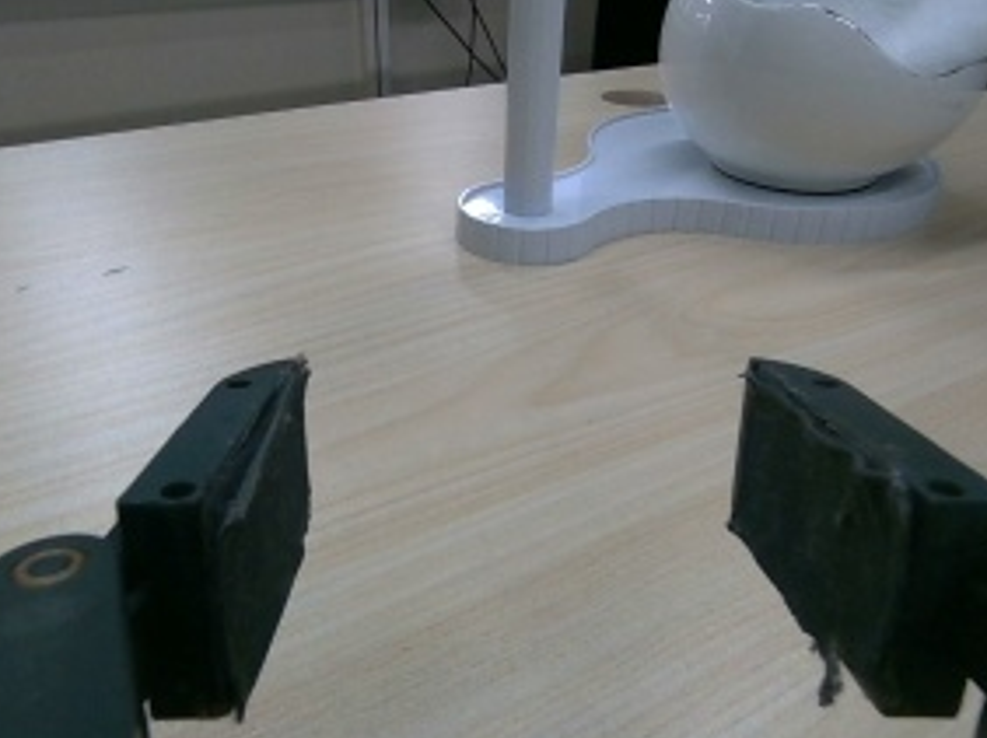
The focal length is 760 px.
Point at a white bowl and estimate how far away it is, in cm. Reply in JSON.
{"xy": [810, 117], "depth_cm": 29.3}
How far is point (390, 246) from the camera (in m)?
0.311
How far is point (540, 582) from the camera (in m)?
0.164
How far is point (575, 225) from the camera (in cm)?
29.7
